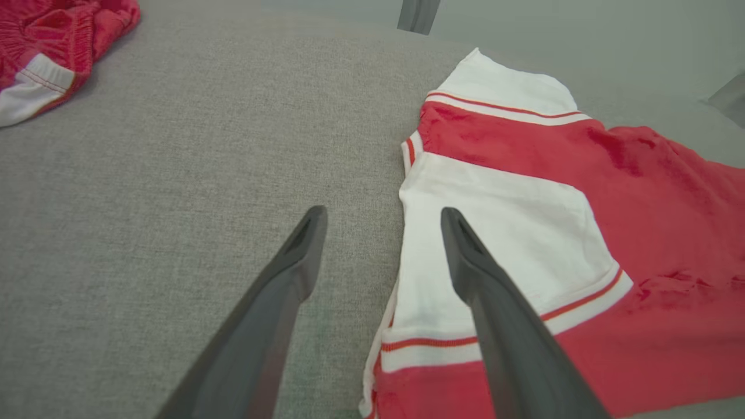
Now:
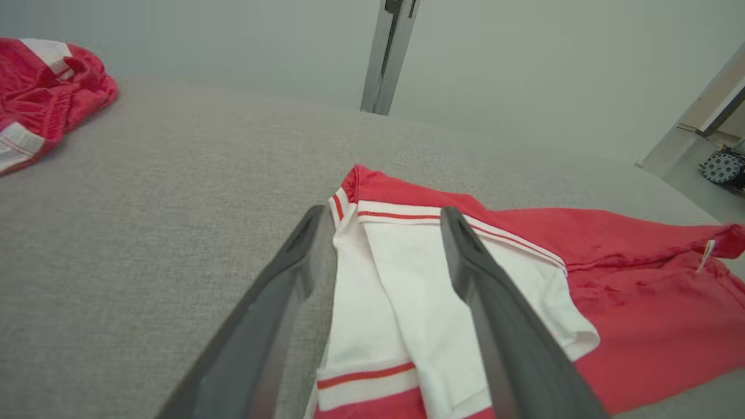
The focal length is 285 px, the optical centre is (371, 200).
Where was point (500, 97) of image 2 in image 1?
[563, 15]
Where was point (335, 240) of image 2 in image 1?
[401, 193]
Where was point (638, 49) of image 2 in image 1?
out of view
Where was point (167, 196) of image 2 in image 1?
[216, 137]
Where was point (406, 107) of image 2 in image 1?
[451, 26]
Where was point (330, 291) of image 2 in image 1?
[401, 247]
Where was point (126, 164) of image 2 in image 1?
[165, 100]
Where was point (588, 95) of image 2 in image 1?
[666, 17]
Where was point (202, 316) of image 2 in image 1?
hidden
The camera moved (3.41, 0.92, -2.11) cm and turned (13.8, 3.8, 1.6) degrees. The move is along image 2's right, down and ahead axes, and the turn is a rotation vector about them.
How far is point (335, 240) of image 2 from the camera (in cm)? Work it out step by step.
In image 1: (401, 193)
Lens distortion: small
Without the rotation = (401, 193) rotated by (-13.8, -3.8, -1.6) degrees = (383, 262)
Parallax in x = 383 - 335 = 48 px
Pixels from centre = 383 - 371 = 12 px
Depth = (focal length * move right - pixels from centre * move ahead) / parallax = (285 * 3.41 - 12 * (-2.11)) / 48 = (971.85 - (-25.32)) / 48 = 997.17 / 48 = 20.8 cm
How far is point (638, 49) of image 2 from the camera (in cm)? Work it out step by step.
In image 1: out of view, so can't triangulate
Depth by eye ≈ 69.0 cm
